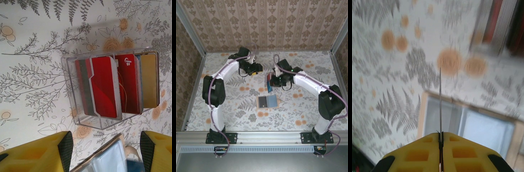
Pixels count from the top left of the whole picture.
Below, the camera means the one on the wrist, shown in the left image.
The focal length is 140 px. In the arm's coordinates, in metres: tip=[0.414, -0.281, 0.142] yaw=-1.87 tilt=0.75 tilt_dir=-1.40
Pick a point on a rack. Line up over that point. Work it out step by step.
Rack: at (71, 93)
Going straight down, the gripper lands at: (47, 103)
Offset right in the picture ≈ 0.035 m
Offset up in the picture ≈ 0.009 m
Picture right, in the arm's axes = (cos(yaw), sin(yaw)) = (cos(-1.87), sin(-1.87)) = (-0.295, -0.956)
Picture up, in the arm's axes = (-sin(yaw), cos(yaw)) = (0.956, -0.295)
Move = offset right · picture right + offset up · picture up = 0.035 · (-0.295, -0.956) + 0.009 · (0.956, -0.295) = (-0.002, -0.036) m
Goal = tip + move = (0.414, -0.281) + (-0.002, -0.036) = (0.412, -0.317) m
Length of the move = √((-0.002)² + (-0.036)²) = 0.036 m
Already lined up (within 0.02 m)? 0.036 ≥ 0.02, so no
